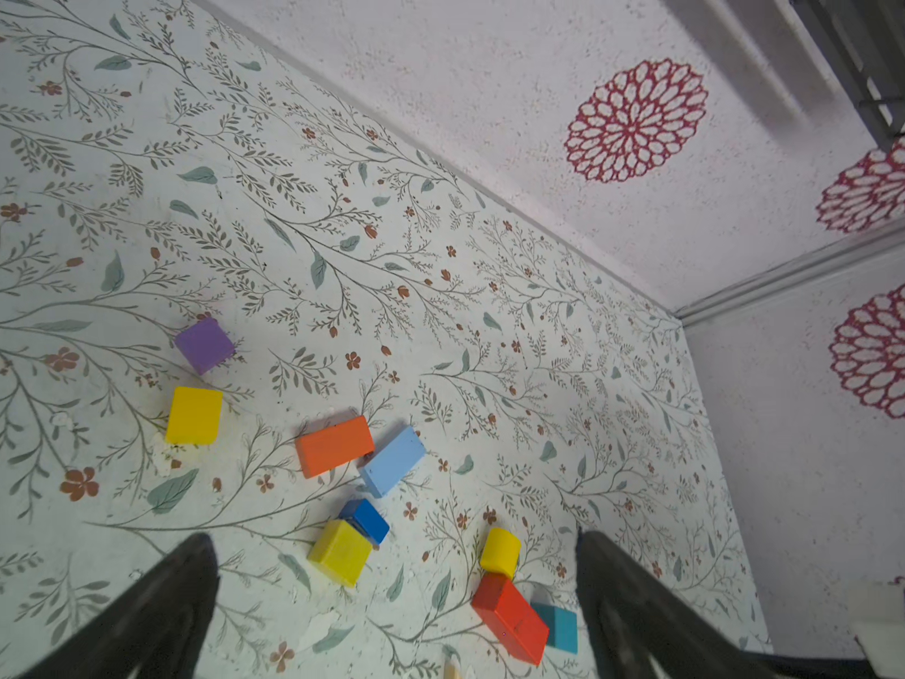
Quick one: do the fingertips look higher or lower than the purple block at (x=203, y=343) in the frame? lower
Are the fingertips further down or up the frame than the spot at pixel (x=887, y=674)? up
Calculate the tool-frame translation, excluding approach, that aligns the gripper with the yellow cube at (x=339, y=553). left by 4 cm, then down by 16 cm
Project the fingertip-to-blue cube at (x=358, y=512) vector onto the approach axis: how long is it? 14 cm
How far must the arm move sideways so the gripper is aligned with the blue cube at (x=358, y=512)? left by 3 cm
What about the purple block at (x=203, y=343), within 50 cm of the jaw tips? yes
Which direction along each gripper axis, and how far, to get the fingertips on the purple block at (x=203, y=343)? left by 14 cm, then down by 4 cm, then forward by 19 cm
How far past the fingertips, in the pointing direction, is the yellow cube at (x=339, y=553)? 11 cm
